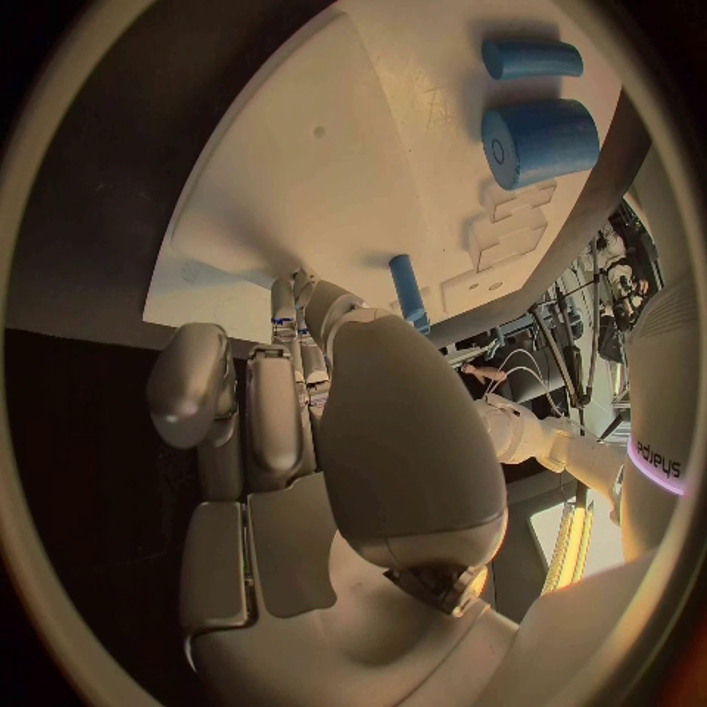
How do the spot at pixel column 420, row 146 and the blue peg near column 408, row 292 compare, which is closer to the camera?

The spot at pixel column 420, row 146.

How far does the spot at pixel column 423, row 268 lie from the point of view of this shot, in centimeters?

~17.9 cm.

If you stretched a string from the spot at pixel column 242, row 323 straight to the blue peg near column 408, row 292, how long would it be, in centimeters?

~17.1 cm.

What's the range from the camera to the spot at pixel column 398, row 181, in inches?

~3.7 in.

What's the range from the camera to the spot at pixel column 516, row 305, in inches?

~16.3 in.

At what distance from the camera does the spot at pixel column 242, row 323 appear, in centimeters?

~19.7 cm.

